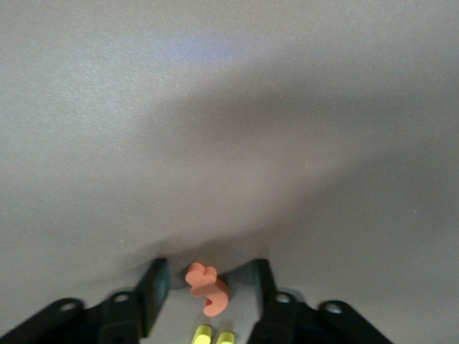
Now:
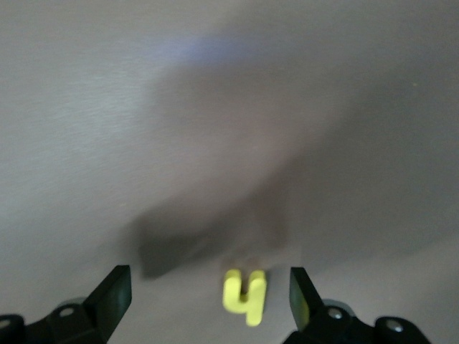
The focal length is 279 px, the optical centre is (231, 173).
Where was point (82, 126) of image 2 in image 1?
[107, 159]
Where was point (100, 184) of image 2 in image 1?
[106, 216]
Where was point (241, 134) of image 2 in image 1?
[254, 209]
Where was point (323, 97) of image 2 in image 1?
[336, 199]
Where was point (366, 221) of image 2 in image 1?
hidden
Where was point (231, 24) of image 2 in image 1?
[276, 113]
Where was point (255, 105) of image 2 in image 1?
[275, 189]
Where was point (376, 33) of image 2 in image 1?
[397, 159]
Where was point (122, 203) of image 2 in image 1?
[121, 239]
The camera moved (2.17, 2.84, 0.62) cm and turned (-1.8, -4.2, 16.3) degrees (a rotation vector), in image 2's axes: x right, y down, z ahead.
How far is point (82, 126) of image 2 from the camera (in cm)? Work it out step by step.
Match in image 1: (107, 159)
Lens distortion: small
Corrected for the turn = (107, 159) rotated by (1.8, 4.2, -16.3) degrees = (130, 182)
Disparity in y = 182 − 126 = 56 px
Pixels from centre = 182 − 173 = 9 px
Depth = (focal length × move down − pixels from centre × move ahead) / disparity = (279 × 2.84 − 9 × 0.62) / 56 = (792.36 − 5.58) / 56 = 786.78 / 56 = 14.0 cm
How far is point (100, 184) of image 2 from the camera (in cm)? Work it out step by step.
Match in image 1: (106, 216)
Lens distortion: small
Corrected for the turn = (106, 216) rotated by (1.8, 4.2, -16.3) degrees = (145, 235)
Disparity in y = 235 − 184 = 51 px
Pixels from centre = 235 − 173 = 62 px
Depth = (focal length × move down − pixels from centre × move ahead) / disparity = (279 × 2.84 − 62 × 0.62) / 51 = (792.36 − 38.44) / 51 = 753.92 / 51 = 14.8 cm
